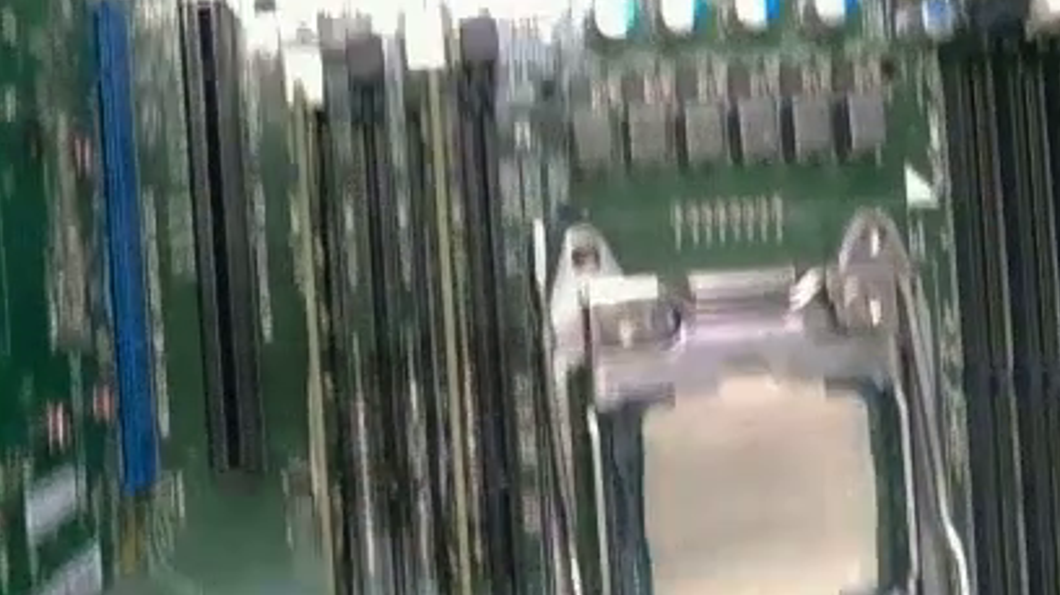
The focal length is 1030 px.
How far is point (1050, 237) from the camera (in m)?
0.198
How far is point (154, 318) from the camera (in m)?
0.193
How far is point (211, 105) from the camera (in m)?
0.192
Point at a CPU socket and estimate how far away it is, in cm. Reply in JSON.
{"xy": [770, 565], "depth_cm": 19.0}
